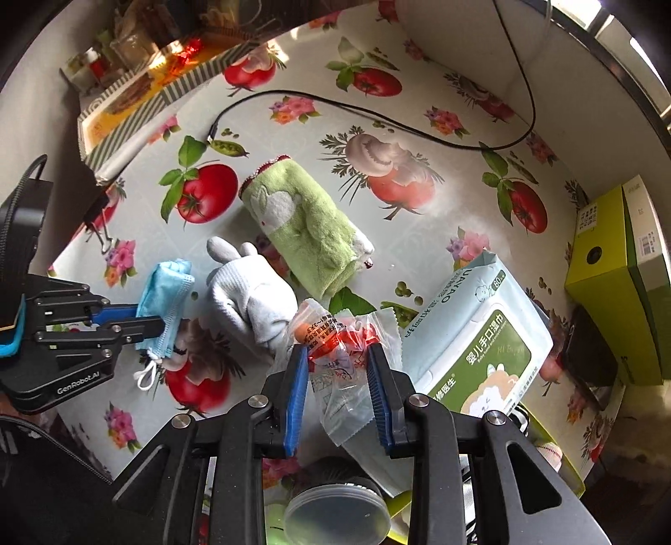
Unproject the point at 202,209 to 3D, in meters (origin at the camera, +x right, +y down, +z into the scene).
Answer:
(-0.125, -0.071, 0.214)

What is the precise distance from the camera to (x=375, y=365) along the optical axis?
102 millimetres

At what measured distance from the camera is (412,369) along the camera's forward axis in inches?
5.35

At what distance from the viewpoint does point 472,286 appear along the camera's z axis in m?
0.151

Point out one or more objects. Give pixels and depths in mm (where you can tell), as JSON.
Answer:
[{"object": "yellow-green box", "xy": [620, 273]}, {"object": "white rabbit", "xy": [253, 302], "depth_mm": 151}]

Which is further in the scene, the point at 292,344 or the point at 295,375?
the point at 292,344

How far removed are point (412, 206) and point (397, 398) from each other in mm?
186

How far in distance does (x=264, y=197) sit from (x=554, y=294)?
31.1 centimetres

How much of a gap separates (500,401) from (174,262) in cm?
24.7

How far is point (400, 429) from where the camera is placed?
7.0 cm

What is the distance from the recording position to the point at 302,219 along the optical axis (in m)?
0.182

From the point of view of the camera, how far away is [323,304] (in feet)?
0.654

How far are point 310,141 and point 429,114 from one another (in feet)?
0.511

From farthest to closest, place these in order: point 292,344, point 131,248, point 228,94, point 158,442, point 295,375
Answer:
point 228,94 > point 131,248 > point 292,344 > point 295,375 > point 158,442

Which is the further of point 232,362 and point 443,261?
point 443,261

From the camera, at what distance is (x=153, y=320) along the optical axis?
164mm

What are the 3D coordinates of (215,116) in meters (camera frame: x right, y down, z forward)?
(-0.142, -0.201, 0.236)

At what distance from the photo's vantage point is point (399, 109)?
0.249m
